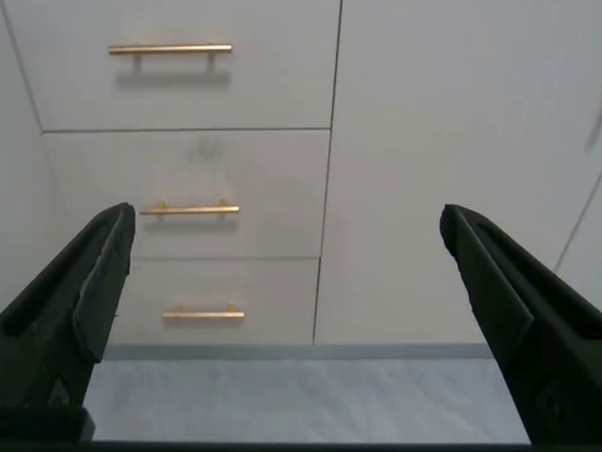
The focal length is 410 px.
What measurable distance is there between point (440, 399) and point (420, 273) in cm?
29.1

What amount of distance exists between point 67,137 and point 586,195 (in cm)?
80.8

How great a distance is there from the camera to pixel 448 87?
578 millimetres

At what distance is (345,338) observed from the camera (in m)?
0.886

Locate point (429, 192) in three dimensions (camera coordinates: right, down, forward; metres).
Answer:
(0.202, -0.053, 0.675)

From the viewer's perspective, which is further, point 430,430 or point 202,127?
point 430,430

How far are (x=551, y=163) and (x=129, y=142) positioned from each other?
2.082 ft

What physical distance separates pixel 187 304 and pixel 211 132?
36.4cm

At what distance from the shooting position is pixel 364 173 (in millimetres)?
642

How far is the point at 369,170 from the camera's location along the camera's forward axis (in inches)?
25.15

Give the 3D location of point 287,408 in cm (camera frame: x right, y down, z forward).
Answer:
(-2.8, 36.4, 82.0)

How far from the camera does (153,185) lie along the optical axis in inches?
24.15

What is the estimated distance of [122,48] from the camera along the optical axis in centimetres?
48.3

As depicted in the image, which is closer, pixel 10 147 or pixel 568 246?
pixel 10 147

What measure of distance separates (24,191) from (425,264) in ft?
2.248

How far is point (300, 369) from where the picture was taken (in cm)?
87.8

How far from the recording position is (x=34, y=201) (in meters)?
0.611

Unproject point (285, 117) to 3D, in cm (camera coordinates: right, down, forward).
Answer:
(-2.3, -15.2, 57.4)

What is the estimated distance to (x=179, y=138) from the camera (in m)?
0.573

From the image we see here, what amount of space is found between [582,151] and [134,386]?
35.18 inches
